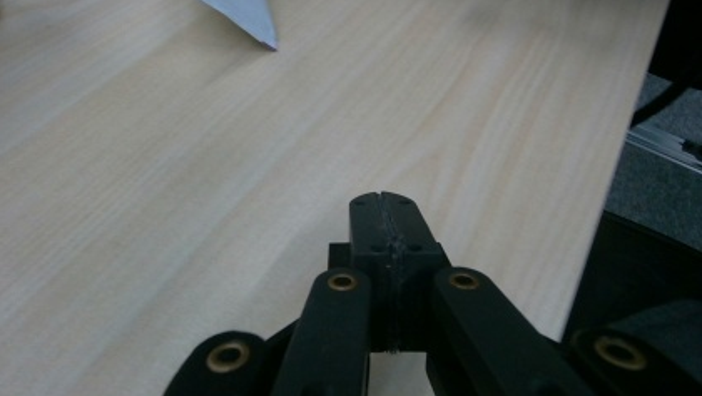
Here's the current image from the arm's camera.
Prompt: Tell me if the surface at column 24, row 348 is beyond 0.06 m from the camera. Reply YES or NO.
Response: YES

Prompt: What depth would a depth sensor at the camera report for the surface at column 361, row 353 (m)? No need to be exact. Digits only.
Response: 0.05

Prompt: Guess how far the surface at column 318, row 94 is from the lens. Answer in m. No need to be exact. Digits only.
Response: 0.15

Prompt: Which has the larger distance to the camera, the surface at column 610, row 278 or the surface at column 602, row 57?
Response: surface at column 610, row 278

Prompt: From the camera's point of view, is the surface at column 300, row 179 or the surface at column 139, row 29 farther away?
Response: surface at column 139, row 29

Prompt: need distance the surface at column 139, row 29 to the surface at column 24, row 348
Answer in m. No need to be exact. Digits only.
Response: 0.14

